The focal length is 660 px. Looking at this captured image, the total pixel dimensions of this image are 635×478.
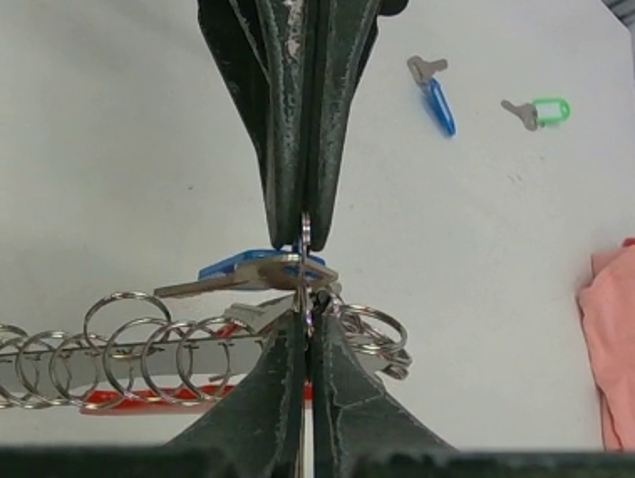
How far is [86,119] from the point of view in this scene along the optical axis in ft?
1.06

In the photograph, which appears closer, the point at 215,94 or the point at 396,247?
the point at 215,94

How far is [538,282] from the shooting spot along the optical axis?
55.3 cm

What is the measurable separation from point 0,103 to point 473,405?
0.35 m

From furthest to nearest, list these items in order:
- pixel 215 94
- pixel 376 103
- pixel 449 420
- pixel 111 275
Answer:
pixel 376 103 → pixel 449 420 → pixel 215 94 → pixel 111 275

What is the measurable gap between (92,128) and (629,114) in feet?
2.14

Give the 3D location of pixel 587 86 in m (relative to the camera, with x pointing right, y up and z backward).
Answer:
(0.293, 0.165, -0.710)

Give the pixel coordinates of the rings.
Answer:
(69, 358)

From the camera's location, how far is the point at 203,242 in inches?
13.75

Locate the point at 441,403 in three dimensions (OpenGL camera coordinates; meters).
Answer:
(0.084, -0.111, -0.438)

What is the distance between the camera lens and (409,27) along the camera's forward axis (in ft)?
1.71

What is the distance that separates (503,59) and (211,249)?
0.38 metres

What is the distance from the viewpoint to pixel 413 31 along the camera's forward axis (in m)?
0.52

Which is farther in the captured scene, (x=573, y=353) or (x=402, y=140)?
(x=573, y=353)

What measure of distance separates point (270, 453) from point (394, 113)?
0.43 m

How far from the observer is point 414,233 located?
46.3 cm

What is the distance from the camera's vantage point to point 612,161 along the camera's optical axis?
705 millimetres

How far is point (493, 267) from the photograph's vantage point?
514 millimetres
